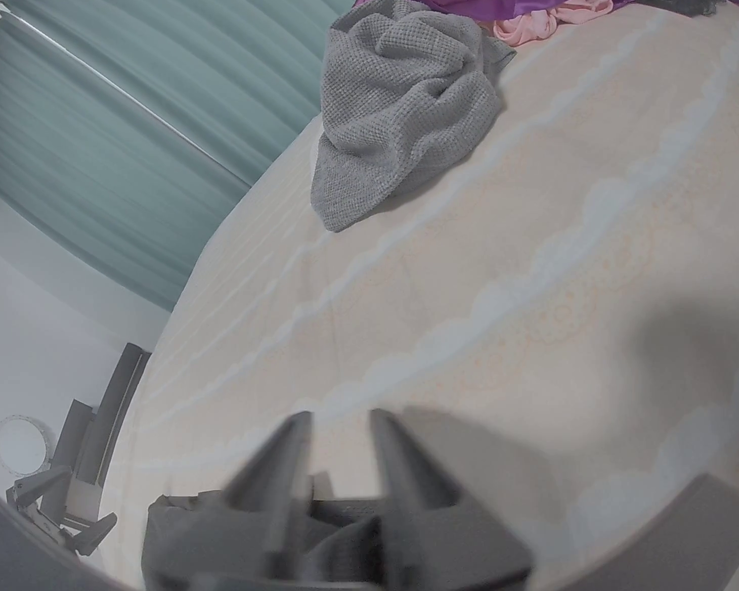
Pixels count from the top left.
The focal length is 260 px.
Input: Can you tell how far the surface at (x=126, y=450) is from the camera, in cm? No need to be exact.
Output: 41 centimeters, roughly.
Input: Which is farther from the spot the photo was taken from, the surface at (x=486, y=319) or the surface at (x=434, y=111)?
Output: It would be the surface at (x=434, y=111).
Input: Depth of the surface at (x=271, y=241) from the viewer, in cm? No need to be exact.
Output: That's 34 centimeters.
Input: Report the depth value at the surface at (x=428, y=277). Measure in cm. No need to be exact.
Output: 13 centimeters, roughly.
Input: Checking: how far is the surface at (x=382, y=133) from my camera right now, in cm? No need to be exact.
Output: Somewhere near 14 centimeters.
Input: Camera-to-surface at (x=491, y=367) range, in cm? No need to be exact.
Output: It's roughly 9 centimeters from the lens.
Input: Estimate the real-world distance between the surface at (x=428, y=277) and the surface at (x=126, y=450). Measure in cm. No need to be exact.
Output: Looks like 76 centimeters.
